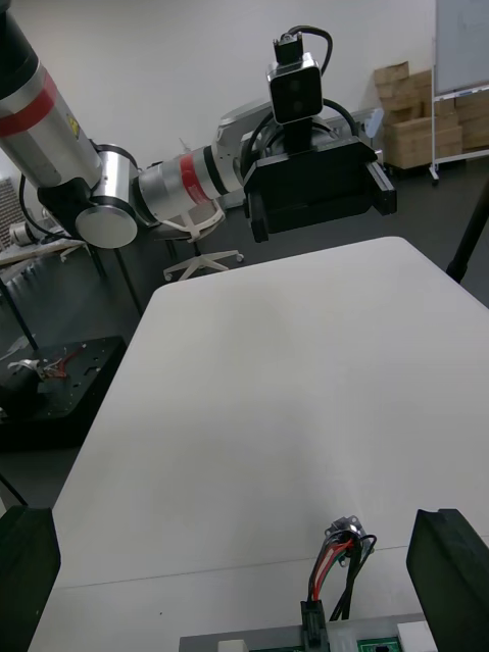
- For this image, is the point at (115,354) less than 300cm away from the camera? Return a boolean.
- true
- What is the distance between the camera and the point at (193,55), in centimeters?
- Depth: 427.6cm.
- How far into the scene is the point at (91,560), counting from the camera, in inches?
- Roughly 18.3in.
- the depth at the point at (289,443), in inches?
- That's 21.9in.
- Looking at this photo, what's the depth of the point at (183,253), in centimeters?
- 385.7cm or so.
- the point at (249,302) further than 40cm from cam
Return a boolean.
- true
